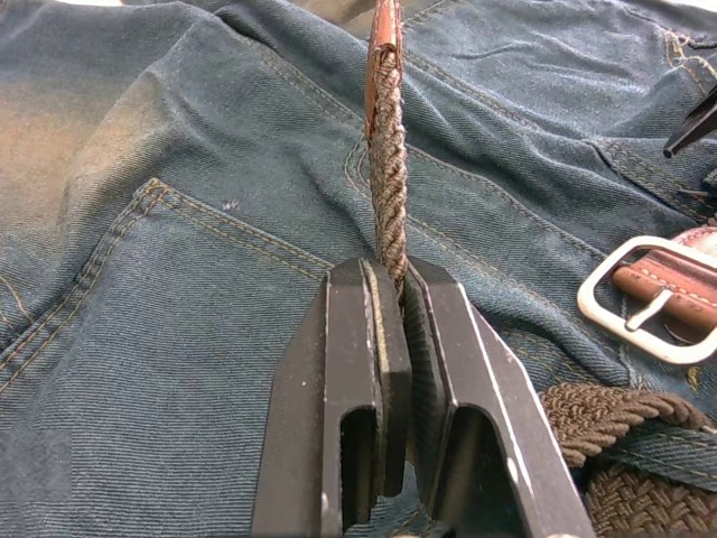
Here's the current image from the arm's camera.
Of the two, pixel column 641, row 186 and the braided belt at column 388, row 168, the one nearest the camera is the braided belt at column 388, row 168.
The distance of pixel column 15, row 274 from pixel column 641, row 186 is about 0.27 m.
Going straight from pixel column 556, row 388 to the braided belt at column 388, row 168 covers 0.09 m.
In the real scene, pixel column 318, row 372 and pixel column 213, row 117 are separated by 0.21 m, point to point.
The z-distance from the camera to pixel column 318, row 372 is 0.06 m.
Out of pixel column 193, row 434 and pixel column 213, row 117, closest to the camera is pixel column 193, row 434.
The real-world distance between pixel column 193, row 434 and pixel column 259, row 232 is approximately 0.09 m.
Of pixel column 556, row 388 and pixel column 259, row 232, the one in front from the camera's view is pixel column 556, row 388.
